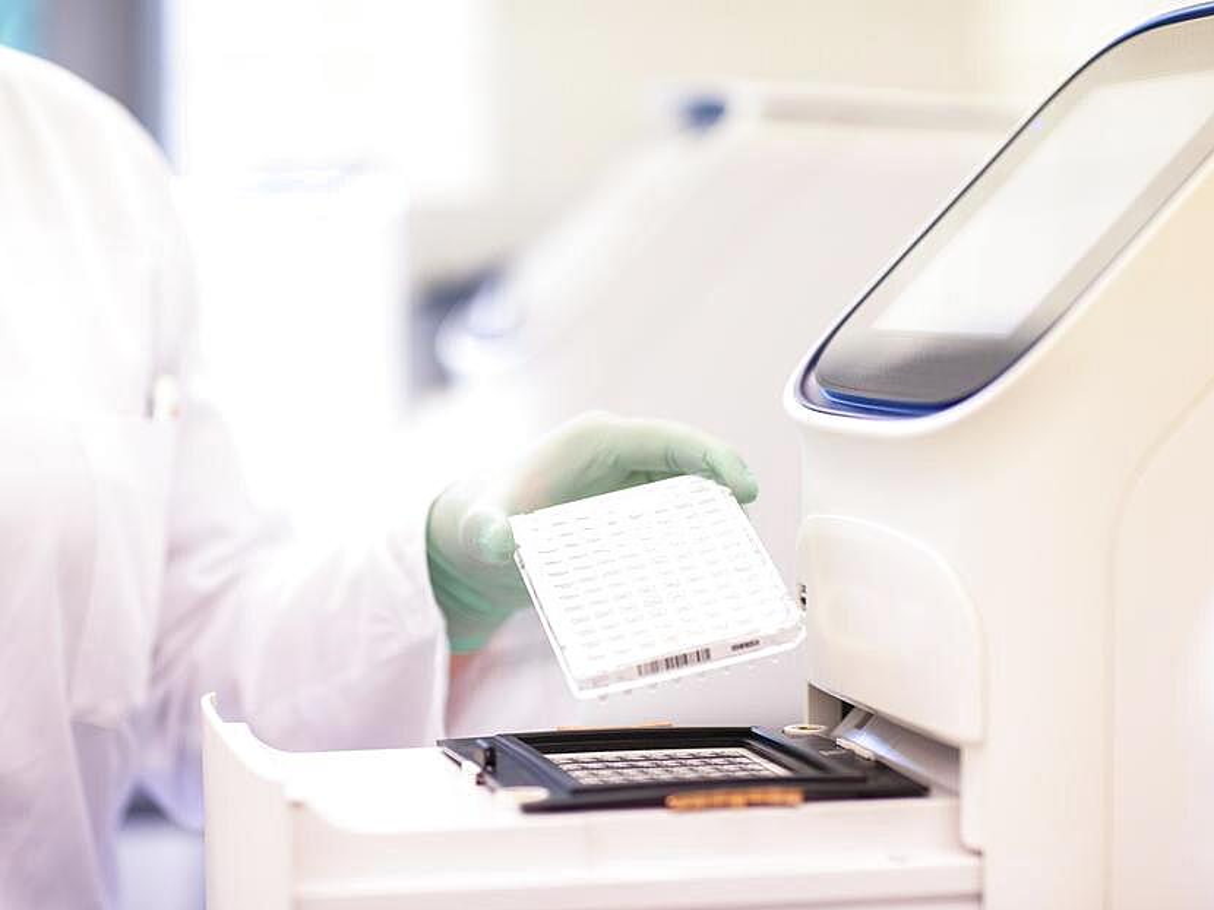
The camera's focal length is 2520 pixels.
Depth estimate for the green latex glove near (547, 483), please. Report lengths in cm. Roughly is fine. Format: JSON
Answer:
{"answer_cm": 110}
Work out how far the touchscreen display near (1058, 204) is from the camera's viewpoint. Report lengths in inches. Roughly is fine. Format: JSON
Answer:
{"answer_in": 37}
